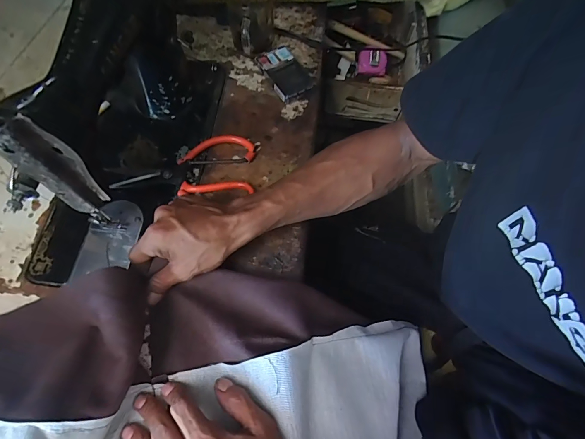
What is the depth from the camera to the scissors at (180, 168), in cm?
45.3
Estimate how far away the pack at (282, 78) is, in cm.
52.4
